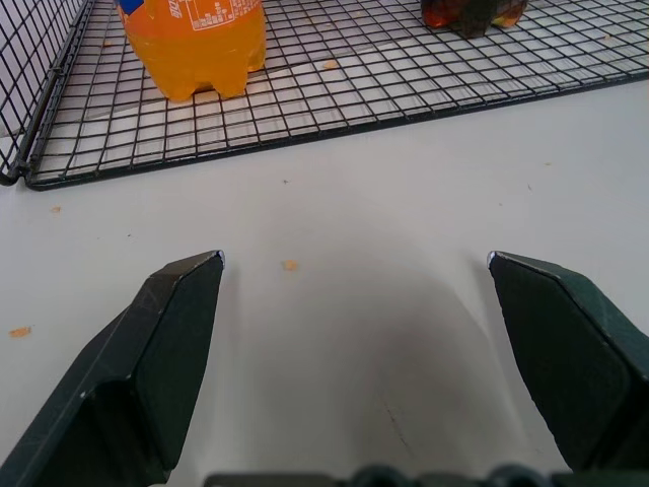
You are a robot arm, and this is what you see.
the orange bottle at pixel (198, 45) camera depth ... 16 centimetres.
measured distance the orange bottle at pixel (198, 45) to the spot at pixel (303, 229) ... 9 centimetres.
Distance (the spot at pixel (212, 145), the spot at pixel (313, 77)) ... 7 centimetres.
